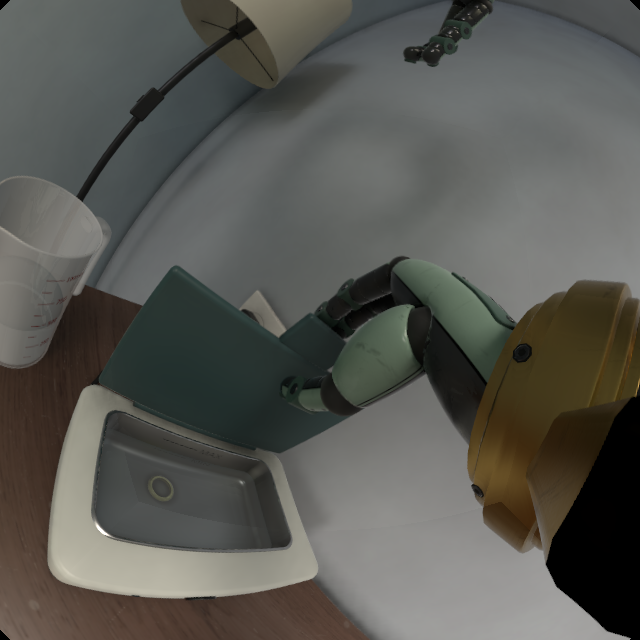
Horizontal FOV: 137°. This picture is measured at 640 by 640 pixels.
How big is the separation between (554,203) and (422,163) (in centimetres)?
19.7

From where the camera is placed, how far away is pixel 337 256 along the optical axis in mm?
343

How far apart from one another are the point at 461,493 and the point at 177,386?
0.282 meters

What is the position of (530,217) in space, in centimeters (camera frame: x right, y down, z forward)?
(26.2, -12.7, 24.4)

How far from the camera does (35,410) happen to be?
0.134 meters

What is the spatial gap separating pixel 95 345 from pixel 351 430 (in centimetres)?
33.0

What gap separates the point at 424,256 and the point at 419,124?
261 mm

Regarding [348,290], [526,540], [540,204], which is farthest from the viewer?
[540,204]

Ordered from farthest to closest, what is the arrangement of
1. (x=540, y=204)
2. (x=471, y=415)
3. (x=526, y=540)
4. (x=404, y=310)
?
(x=540, y=204)
(x=404, y=310)
(x=471, y=415)
(x=526, y=540)

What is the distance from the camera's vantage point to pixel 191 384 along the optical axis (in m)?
0.153

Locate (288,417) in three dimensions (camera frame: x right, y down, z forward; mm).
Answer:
(-25, 76, 200)

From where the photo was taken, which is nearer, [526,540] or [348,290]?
[526,540]

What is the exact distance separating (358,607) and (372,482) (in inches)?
8.02

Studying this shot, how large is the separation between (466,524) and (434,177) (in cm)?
43.0

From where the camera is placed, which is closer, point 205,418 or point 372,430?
point 205,418

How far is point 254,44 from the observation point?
1.358 feet

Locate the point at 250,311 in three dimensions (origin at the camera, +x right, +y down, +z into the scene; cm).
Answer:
(-9.4, -1.2, 35.5)

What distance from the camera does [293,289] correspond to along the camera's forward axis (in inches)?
14.10

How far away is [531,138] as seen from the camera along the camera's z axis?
0.840 feet

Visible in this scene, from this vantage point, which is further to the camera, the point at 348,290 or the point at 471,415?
the point at 348,290

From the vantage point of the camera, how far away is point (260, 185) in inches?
17.83

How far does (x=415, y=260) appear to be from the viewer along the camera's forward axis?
104 millimetres

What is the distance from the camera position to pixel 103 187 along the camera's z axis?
56.0cm
